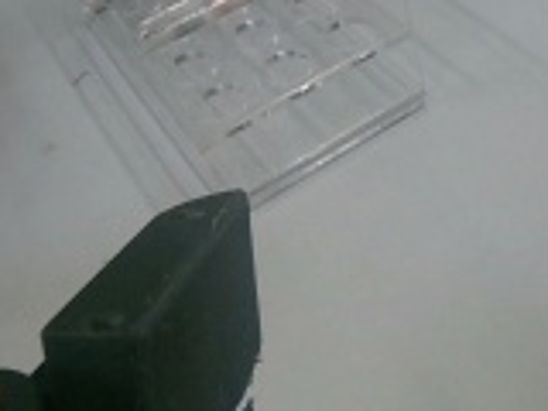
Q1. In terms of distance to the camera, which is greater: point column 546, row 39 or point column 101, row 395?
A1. Point column 546, row 39

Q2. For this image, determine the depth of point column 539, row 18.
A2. Approx. 27.9 cm

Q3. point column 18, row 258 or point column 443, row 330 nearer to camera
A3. Point column 443, row 330

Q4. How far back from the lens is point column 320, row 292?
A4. Approx. 22.7 cm

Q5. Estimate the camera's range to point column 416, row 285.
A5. Approx. 21.7 cm

